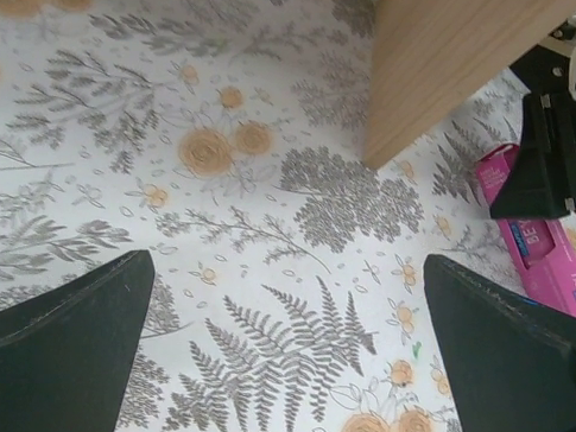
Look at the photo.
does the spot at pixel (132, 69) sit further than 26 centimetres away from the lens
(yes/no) Yes.
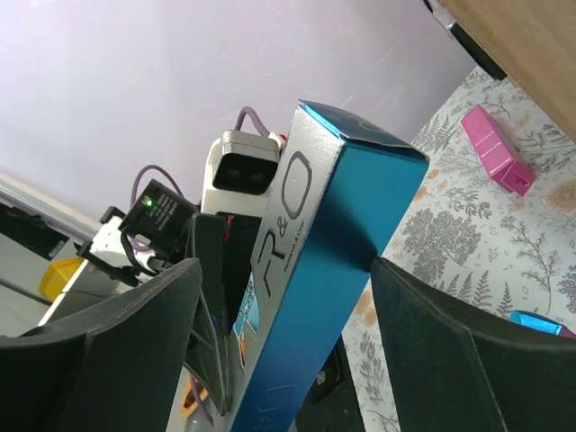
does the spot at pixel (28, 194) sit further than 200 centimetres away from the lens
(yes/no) No.
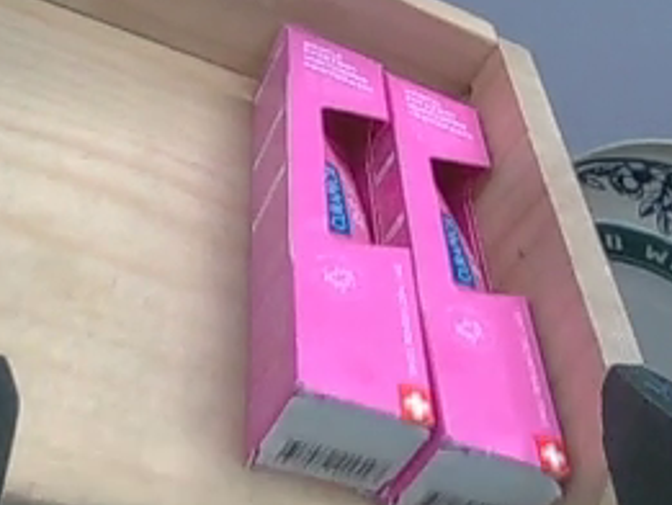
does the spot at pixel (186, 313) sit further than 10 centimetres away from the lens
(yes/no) Yes.
